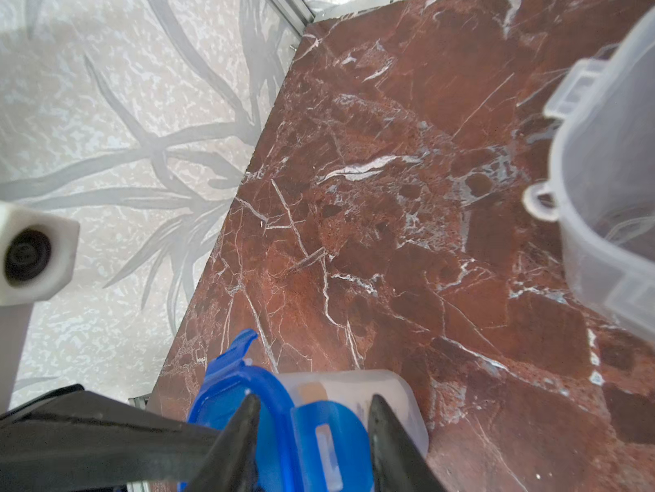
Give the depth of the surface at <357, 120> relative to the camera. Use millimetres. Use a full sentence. In camera coordinates, the surface at <357, 120> has a depth of 321 mm.
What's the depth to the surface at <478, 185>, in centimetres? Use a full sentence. In camera coordinates, the surface at <478, 185> has a depth of 22.6 cm.
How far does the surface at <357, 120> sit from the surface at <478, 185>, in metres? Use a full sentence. A straight line from the surface at <478, 185> to the surface at <357, 120> would be 0.156 m long.
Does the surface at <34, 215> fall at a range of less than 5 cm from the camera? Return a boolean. false
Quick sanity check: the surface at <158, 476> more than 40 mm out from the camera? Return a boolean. true
